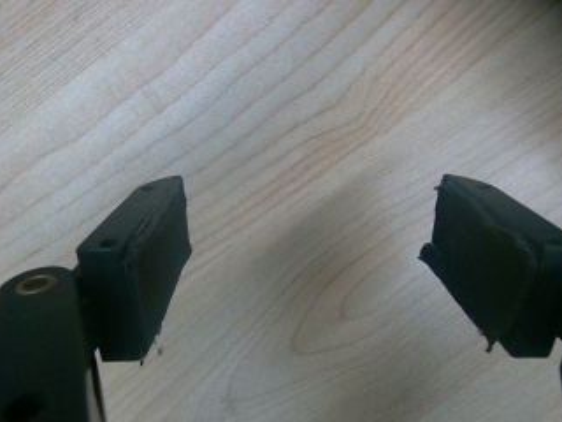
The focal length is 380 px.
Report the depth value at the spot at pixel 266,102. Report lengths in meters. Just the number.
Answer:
0.142
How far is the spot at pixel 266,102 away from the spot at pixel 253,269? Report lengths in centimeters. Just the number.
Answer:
6.2
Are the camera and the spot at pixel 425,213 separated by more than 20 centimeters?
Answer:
nope
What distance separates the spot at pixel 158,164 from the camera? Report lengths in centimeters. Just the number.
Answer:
14.4
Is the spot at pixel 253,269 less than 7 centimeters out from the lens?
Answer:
nope
